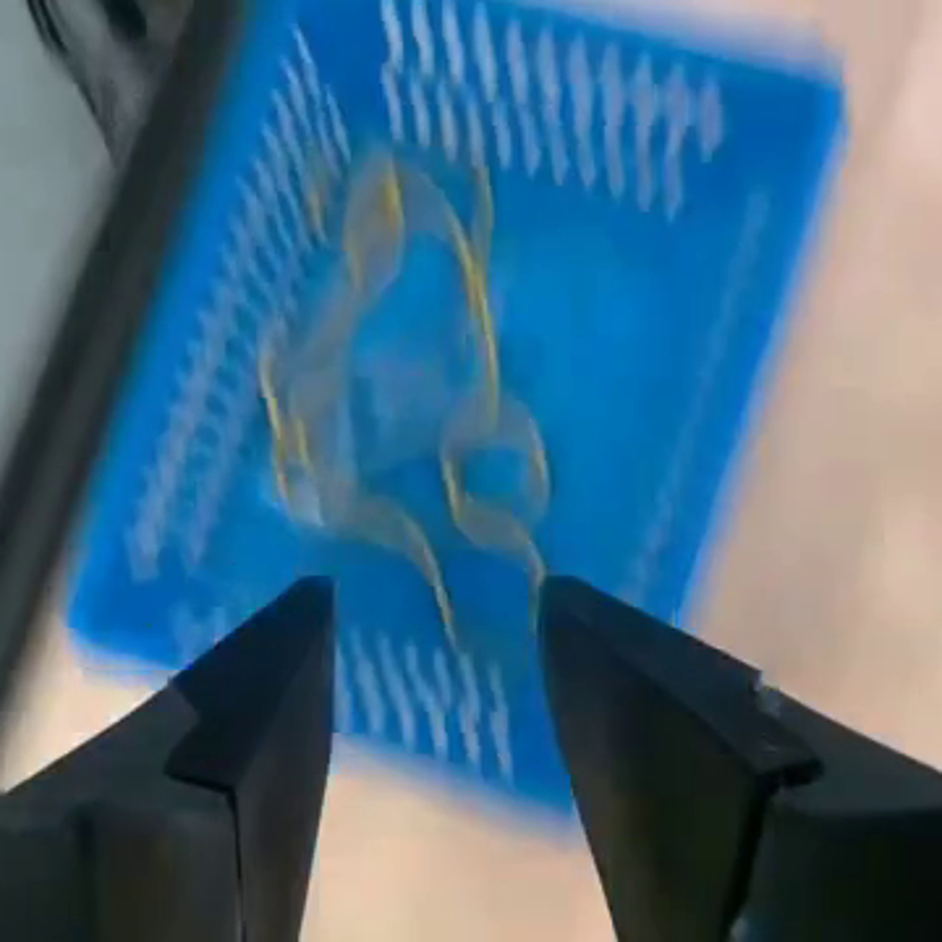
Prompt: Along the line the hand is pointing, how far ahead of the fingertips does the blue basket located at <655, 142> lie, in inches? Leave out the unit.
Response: 4.1

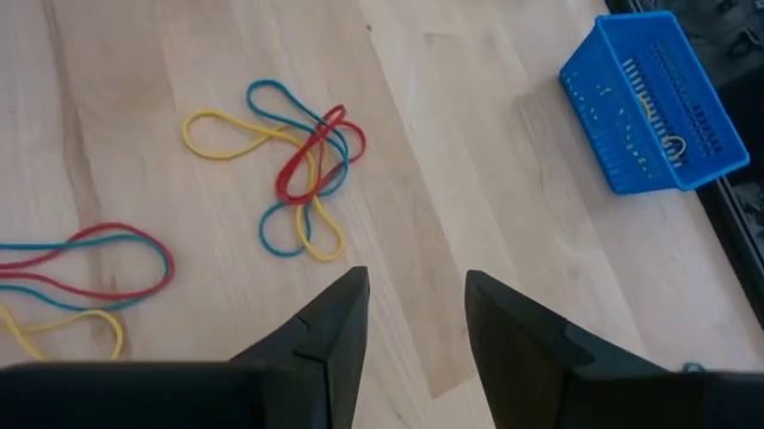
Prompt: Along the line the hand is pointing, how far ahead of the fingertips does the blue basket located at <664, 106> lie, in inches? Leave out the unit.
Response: 11.2

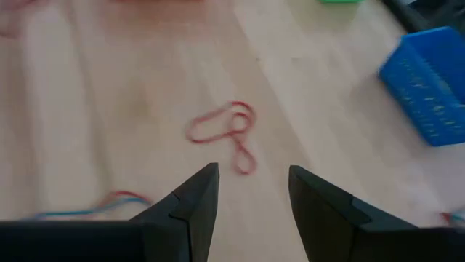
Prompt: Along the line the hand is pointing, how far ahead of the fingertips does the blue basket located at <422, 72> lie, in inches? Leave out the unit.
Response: 7.5

